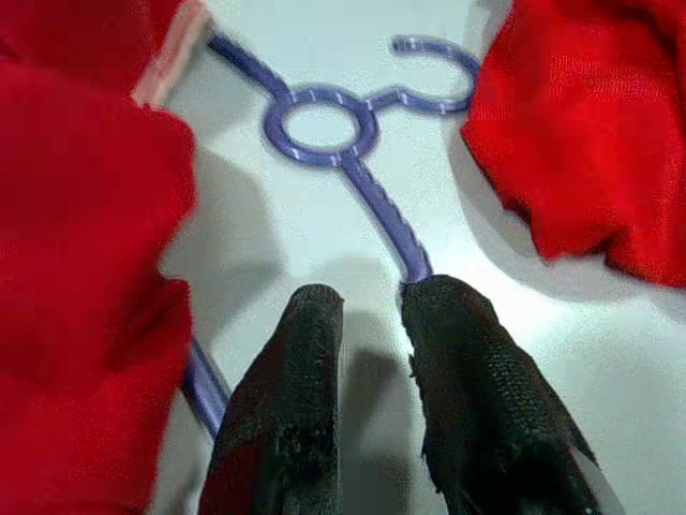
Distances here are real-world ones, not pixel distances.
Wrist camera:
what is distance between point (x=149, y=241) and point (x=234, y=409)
51 millimeters
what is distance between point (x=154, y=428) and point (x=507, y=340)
80 millimeters
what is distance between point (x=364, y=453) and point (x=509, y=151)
114 millimeters
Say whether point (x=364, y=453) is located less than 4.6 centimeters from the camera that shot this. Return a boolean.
false
